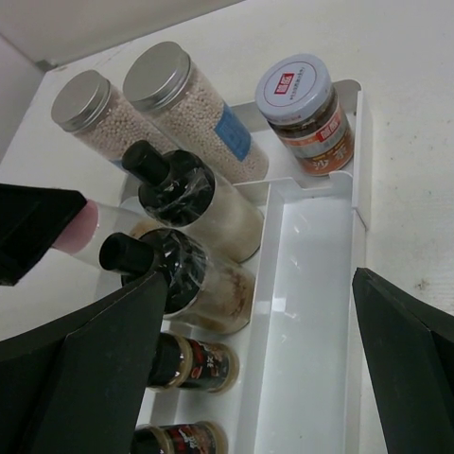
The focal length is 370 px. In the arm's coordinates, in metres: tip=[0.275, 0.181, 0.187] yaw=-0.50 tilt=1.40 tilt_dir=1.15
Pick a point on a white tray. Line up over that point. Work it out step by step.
White tray: pixel (293, 399)
Where the gripper would land: (349, 343)
Gap right in the picture ≈ -0.055 m
Gap up in the picture ≈ -0.031 m
Picture right, in the arm's axes = (cos(yaw), sin(yaw)) = (cos(-0.50), sin(-0.50)) = (0.878, -0.479)
Picture up, in the arm's axes = (-sin(yaw), cos(yaw)) = (0.479, 0.878)
Move = gap right · picture right + gap up · picture up = -0.055 · (0.878, -0.479) + (-0.031) · (0.479, 0.878) = (-0.063, -0.001) m
Goal = tip + move = (0.275, 0.181) + (-0.063, -0.001) = (0.212, 0.180) m
Distance to move = √((-0.063)² + (-0.001)²) = 0.063 m
Already lined up (within 0.02 m)? 0.063 ≥ 0.02, so no
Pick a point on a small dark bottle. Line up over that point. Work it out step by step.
Small dark bottle: pixel (184, 194)
Where the gripper would land: (349, 343)
Gap right in the picture ≈ -0.085 m
Gap up in the picture ≈ 0.096 m
Picture right, in the arm's axes = (cos(yaw), sin(yaw)) = (cos(-0.50), sin(-0.50)) = (0.878, -0.479)
Picture up, in the arm's axes = (-sin(yaw), cos(yaw)) = (0.479, 0.878)
Move = gap right · picture right + gap up · picture up = -0.085 · (0.878, -0.479) + 0.096 · (0.479, 0.878) = (-0.029, 0.125) m
Goal = tip + move = (0.275, 0.181) + (-0.029, 0.125) = (0.246, 0.306) m
Distance to move = √((-0.029)² + 0.125²) = 0.128 m
Already lined up (within 0.02 m)? 0.128 ≥ 0.02, so no
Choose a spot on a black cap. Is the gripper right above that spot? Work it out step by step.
Black cap: pixel (142, 160)
Where the gripper would land: (349, 343)
Gap right in the picture ≈ -0.095 m
Gap up in the picture ≈ 0.105 m
Picture right, in the arm's axes = (cos(yaw), sin(yaw)) = (cos(-0.50), sin(-0.50)) = (0.878, -0.479)
Picture up, in the arm's axes = (-sin(yaw), cos(yaw)) = (0.479, 0.878)
Move = gap right · picture right + gap up · picture up = -0.095 · (0.878, -0.479) + 0.105 · (0.479, 0.878) = (-0.033, 0.138) m
Goal = tip + move = (0.275, 0.181) + (-0.033, 0.138) = (0.242, 0.319) m
Distance to move = √((-0.033)² + 0.138²) = 0.142 m
Lined up (within 0.02 m)? 0.142 ≥ 0.02, so no
